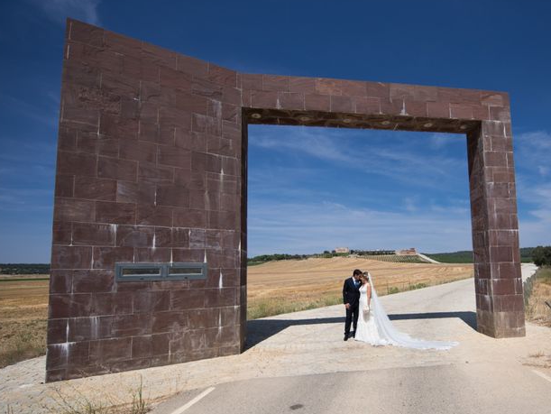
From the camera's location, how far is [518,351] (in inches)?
372

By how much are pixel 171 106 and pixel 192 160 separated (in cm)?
137

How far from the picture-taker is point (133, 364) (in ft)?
28.3

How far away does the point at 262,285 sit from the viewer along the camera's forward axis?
145ft

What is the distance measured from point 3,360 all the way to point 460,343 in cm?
1150

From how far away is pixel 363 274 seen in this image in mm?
12164

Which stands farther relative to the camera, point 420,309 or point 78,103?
point 420,309

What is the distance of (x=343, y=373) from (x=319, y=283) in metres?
35.5

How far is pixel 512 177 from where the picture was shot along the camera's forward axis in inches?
462

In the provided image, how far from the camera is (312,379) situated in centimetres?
743

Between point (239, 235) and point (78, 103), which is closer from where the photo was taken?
point (78, 103)

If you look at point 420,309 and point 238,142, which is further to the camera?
point 420,309

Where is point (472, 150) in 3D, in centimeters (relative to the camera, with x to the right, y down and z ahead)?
(610, -176, 1243)

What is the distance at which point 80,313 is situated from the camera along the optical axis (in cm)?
823

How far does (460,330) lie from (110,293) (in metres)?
10.1

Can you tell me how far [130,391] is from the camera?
6.76 metres

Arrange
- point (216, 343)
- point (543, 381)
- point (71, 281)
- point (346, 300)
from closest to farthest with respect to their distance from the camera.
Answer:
point (543, 381)
point (71, 281)
point (216, 343)
point (346, 300)

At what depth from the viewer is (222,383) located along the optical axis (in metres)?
7.37

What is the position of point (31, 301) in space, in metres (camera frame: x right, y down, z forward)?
(-18.91, 7.32, 31.31)

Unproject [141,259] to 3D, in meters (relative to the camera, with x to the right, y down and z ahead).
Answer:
(-2.99, 1.16, 9.00)

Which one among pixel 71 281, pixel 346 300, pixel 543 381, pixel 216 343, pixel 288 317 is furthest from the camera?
pixel 288 317

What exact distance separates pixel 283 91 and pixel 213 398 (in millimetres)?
7796

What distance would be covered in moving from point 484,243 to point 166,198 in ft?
29.4
